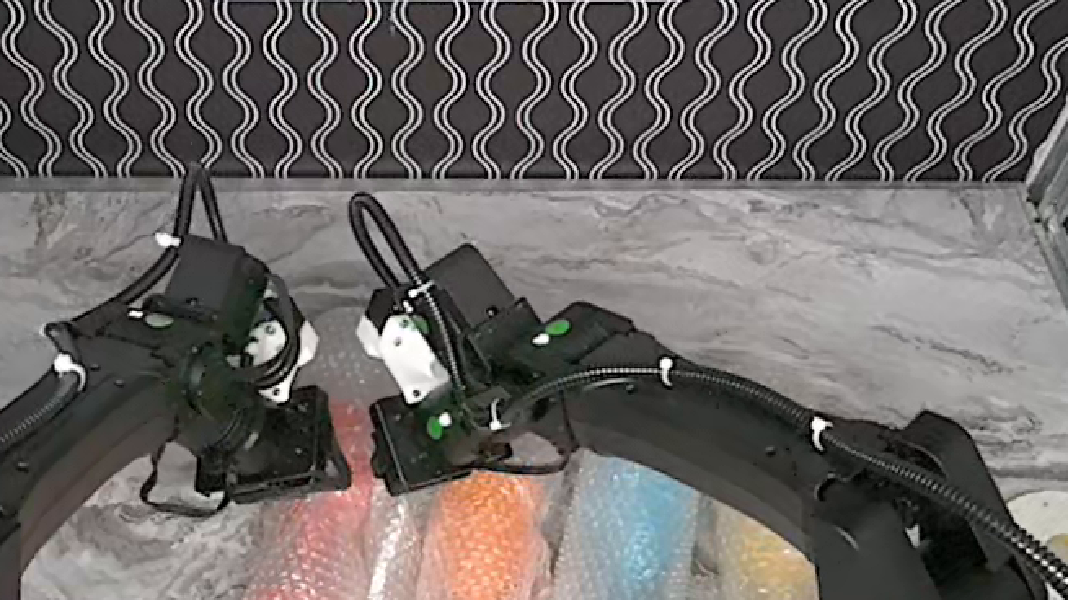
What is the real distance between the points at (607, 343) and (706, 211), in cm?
56.0
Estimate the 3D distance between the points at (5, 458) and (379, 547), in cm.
41.6
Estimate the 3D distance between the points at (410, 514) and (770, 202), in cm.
53.4
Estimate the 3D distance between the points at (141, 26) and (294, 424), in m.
0.49
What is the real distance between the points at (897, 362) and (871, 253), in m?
0.13
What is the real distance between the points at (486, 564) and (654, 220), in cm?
47.1
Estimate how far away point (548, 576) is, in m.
0.90
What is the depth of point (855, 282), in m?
1.16
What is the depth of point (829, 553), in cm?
53.9
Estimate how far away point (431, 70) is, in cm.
117.1
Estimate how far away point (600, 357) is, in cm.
69.3
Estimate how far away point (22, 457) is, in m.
0.56
